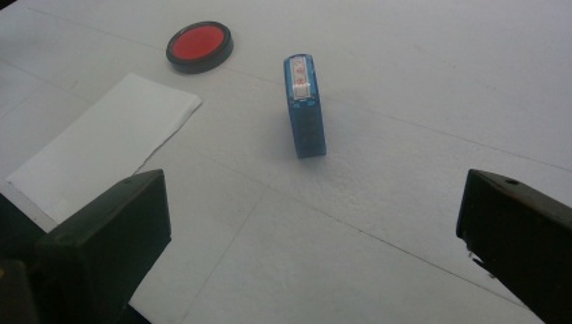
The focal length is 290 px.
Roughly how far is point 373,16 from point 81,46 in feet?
1.132

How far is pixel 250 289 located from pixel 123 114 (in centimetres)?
20.8

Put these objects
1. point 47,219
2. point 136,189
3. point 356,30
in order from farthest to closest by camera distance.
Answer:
point 356,30 → point 47,219 → point 136,189

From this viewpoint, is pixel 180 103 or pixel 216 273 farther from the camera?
pixel 180 103

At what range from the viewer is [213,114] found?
10.09 inches

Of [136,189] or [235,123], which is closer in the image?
[136,189]

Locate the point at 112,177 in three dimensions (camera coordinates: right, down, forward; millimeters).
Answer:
(-141, 13, 237)

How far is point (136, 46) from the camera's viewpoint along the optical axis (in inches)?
13.27

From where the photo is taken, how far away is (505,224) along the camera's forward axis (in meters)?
0.075

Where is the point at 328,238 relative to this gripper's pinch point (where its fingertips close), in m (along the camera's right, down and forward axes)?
(0.018, 0.041, 0.069)

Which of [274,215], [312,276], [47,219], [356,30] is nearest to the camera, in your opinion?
[312,276]

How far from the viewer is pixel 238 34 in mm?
315

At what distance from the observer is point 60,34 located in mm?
384

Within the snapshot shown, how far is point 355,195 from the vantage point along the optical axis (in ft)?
0.635

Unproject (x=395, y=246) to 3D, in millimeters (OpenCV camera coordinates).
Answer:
(65, 50, 172)

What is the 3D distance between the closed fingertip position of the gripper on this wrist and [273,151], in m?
0.114

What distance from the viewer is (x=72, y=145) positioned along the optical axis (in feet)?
0.875

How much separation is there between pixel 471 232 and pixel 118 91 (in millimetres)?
323

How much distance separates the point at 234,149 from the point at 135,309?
0.125m

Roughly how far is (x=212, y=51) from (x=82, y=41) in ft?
0.677

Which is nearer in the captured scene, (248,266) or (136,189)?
(136,189)

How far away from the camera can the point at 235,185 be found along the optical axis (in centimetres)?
21.3

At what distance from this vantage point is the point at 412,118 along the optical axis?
0.218 meters

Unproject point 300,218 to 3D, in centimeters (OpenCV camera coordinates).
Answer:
(1.0, 3.7, 19.2)

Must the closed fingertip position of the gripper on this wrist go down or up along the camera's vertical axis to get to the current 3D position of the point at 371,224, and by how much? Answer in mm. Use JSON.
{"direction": "down", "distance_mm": 33}

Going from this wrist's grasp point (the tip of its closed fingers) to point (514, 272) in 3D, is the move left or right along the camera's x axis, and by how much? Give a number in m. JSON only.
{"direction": "right", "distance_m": 0.049}

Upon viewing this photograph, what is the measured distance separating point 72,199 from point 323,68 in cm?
23.6
